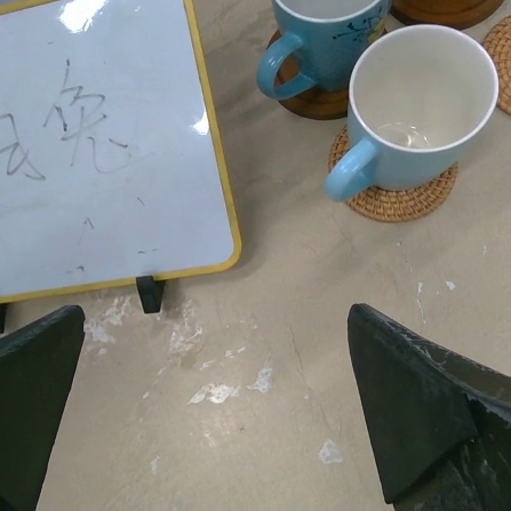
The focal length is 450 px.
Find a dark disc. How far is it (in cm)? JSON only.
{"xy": [308, 97], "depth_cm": 38.0}
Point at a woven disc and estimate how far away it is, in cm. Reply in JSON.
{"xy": [393, 200], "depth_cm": 35.0}
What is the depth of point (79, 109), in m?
0.313
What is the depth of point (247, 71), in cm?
41.0
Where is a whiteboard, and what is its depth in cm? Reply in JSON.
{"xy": [50, 134], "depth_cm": 32.1}
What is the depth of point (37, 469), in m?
0.112
